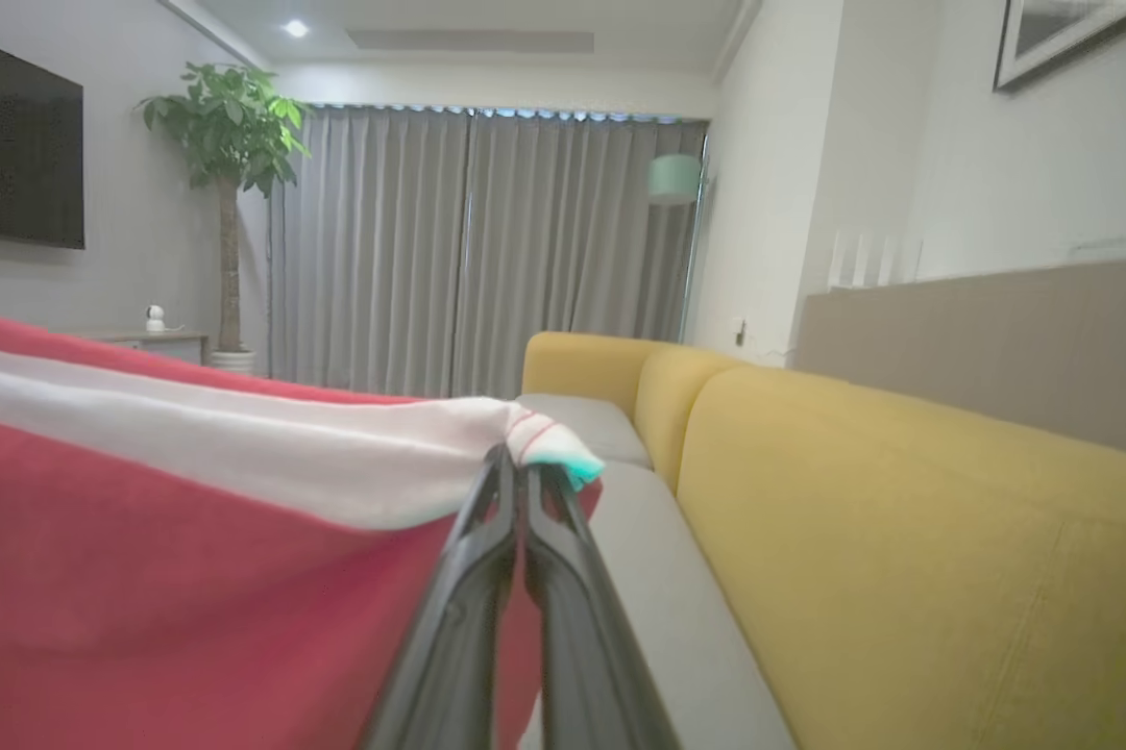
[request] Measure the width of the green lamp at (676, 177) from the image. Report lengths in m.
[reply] About 0.28 meters.
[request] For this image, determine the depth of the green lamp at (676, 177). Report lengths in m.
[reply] 2.83 meters, roughly.
